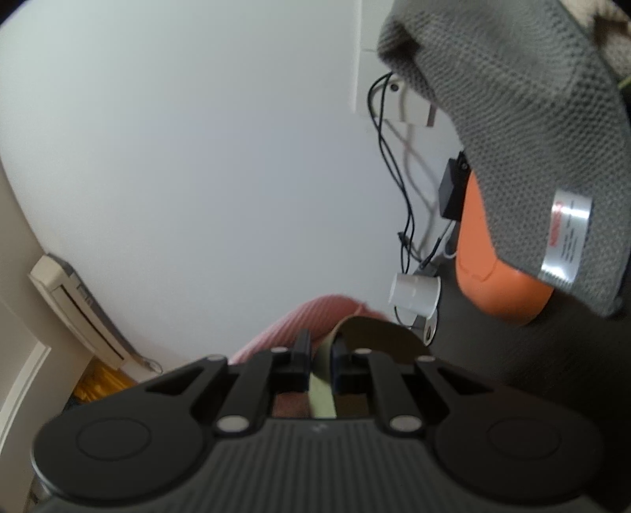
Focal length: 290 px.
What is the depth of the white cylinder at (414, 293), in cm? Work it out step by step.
True size ~ 5.3 cm
Endpoints: (412, 310), (418, 275)
Apparent size = sqrt((418 - 412)**2 + (310 - 275)**2) = 36 px
Depth = focal length * true size / apparent size = 290 * 5.3 / 36 = 42.7 cm
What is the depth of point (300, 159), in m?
0.403
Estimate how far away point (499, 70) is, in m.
0.086
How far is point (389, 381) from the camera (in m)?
0.074
